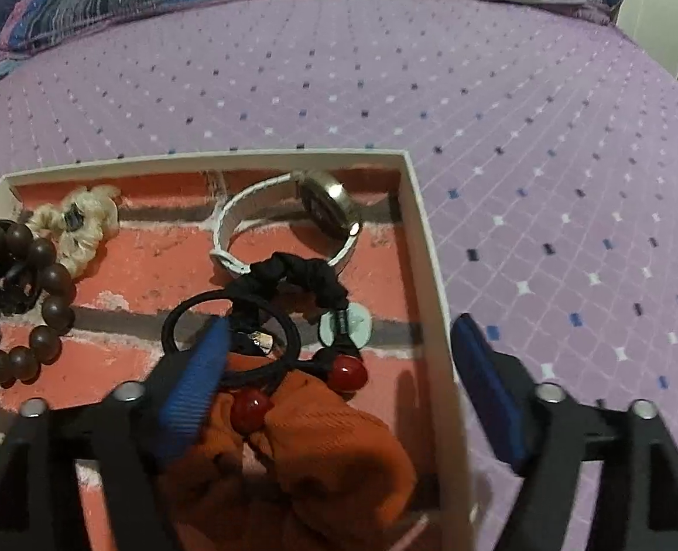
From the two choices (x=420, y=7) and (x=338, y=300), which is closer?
(x=338, y=300)

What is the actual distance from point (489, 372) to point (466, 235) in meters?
0.139

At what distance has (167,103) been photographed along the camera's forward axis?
31.0 centimetres

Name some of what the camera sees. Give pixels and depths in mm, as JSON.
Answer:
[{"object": "white-strap watch", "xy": [331, 201], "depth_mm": 172}, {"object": "orange scrunchie", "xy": [336, 458], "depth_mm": 89}, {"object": "black scrunchie", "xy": [301, 274], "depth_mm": 155}]

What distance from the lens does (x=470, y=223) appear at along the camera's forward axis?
213 mm

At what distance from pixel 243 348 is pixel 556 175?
0.252 meters

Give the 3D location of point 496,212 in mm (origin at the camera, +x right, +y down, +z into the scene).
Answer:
(103, -39, 218)

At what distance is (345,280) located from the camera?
0.190 metres

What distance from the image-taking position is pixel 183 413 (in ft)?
0.249

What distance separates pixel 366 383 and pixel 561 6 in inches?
41.83

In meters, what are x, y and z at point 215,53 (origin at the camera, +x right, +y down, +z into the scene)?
(-0.164, -0.287, 0.391)

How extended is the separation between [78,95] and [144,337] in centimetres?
42.4

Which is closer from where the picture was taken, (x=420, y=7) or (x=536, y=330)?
(x=536, y=330)

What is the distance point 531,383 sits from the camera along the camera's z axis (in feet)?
0.253

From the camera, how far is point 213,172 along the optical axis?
0.212m

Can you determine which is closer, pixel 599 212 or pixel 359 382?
pixel 359 382

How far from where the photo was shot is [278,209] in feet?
0.715

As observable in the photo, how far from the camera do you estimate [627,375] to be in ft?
0.477
